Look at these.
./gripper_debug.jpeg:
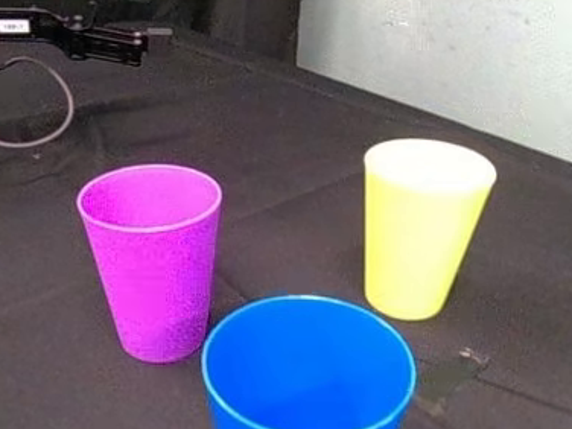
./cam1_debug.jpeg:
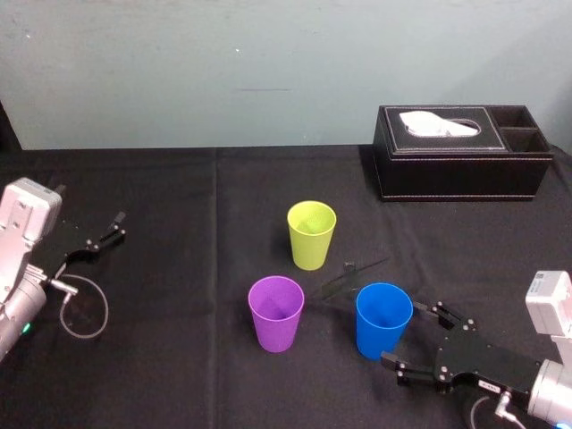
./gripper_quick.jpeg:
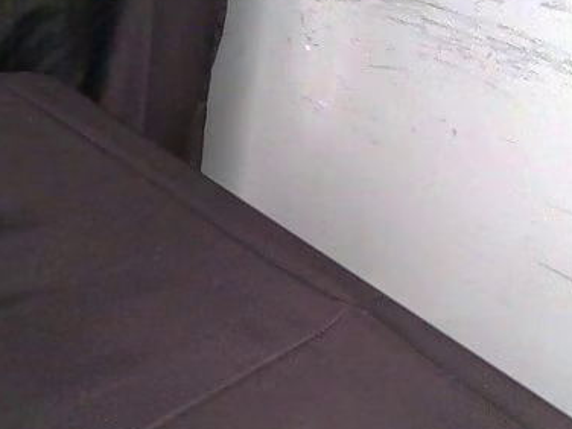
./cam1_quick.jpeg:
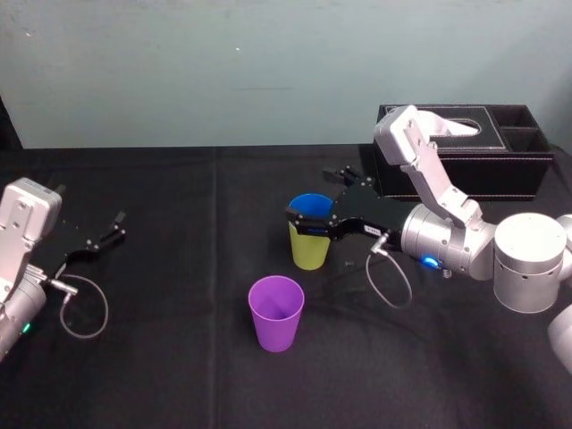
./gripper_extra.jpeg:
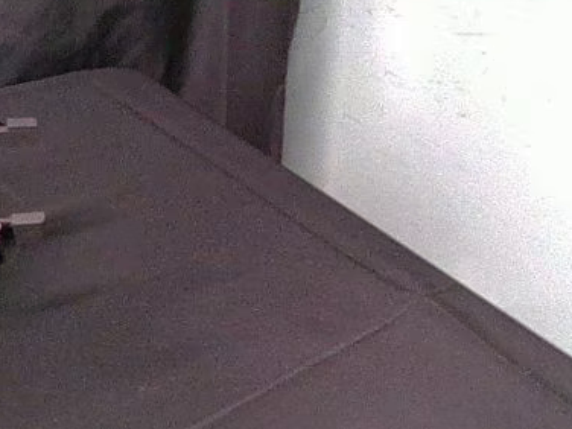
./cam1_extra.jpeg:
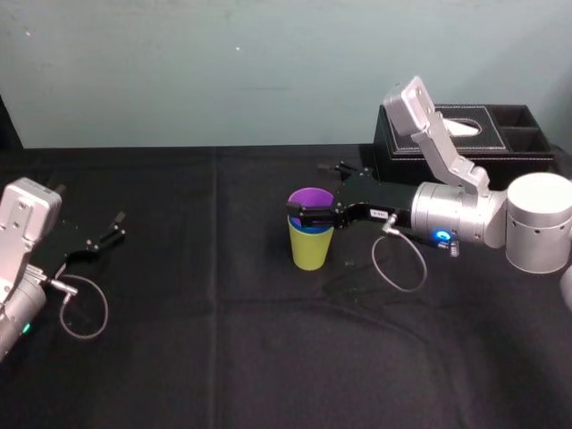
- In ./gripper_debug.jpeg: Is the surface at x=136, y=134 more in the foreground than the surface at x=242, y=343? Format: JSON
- {"estimate": false}
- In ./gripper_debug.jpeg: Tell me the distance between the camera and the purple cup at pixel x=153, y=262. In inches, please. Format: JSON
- {"estimate_in": 9.8}
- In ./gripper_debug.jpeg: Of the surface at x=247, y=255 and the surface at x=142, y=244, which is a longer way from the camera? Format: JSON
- {"estimate": "surface at x=247, y=255"}
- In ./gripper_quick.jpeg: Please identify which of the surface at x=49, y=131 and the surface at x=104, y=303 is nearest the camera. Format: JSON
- {"estimate": "surface at x=104, y=303"}
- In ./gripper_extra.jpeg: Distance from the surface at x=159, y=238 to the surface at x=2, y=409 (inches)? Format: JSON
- {"estimate_in": 7.7}
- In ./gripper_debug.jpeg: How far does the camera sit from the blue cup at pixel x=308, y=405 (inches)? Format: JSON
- {"estimate_in": 8.8}
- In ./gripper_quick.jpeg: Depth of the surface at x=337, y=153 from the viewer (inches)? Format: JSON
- {"estimate_in": 32.9}
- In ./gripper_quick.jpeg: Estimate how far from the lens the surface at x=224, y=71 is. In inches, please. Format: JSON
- {"estimate_in": 38.1}
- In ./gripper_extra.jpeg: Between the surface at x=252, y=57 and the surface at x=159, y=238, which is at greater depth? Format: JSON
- {"estimate": "surface at x=252, y=57"}
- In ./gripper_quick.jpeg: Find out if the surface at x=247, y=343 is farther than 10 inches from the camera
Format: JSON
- {"estimate": true}
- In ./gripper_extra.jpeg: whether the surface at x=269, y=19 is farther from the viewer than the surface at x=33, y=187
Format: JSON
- {"estimate": true}
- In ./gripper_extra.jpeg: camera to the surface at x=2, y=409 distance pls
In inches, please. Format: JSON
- {"estimate_in": 13.3}
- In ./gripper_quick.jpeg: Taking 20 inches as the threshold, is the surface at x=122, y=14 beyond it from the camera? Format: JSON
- {"estimate": true}
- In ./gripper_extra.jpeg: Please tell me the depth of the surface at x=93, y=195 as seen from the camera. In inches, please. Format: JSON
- {"estimate_in": 21.5}
